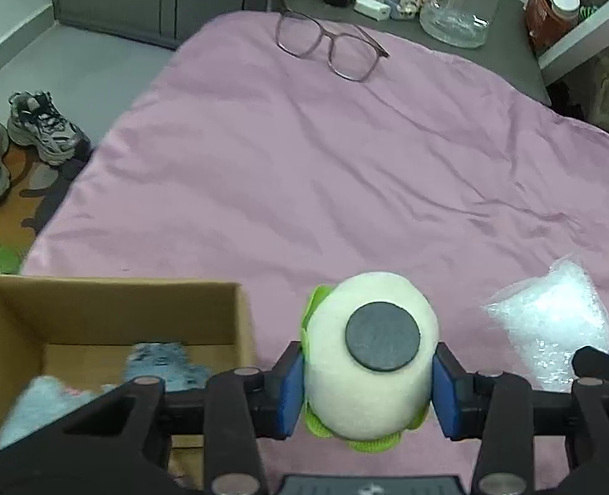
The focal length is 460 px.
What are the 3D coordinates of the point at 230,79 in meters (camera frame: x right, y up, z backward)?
(-0.084, 0.179, -0.464)

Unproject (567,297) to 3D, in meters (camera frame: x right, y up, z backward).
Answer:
(0.148, -0.029, -0.227)

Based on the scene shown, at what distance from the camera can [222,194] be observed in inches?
15.39

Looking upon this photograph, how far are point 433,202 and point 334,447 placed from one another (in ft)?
0.799

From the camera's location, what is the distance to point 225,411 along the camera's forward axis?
8.6cm

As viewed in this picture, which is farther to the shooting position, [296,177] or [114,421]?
[296,177]

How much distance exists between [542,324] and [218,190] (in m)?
0.282

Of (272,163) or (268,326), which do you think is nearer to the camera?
(268,326)

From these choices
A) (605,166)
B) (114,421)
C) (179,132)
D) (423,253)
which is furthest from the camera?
(605,166)

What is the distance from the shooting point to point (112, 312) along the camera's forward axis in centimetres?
25.6

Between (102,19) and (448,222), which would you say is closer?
(448,222)

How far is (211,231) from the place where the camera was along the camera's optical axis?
1.217 ft

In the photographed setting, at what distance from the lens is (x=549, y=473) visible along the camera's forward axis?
0.912ft

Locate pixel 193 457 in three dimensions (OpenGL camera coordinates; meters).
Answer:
(-0.075, -0.135, -0.268)

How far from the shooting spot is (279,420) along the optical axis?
10.1 centimetres

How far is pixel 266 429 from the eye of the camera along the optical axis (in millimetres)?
102

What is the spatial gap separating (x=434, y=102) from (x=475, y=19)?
268mm

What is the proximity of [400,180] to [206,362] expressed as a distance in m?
0.247

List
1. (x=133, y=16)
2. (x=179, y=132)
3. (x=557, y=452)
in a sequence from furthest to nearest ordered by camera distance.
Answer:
1. (x=133, y=16)
2. (x=179, y=132)
3. (x=557, y=452)

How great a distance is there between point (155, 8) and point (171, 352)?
48.62 inches

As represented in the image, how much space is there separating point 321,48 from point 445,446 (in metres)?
0.446

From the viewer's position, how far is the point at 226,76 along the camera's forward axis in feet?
1.530

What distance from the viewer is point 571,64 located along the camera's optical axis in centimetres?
63.5
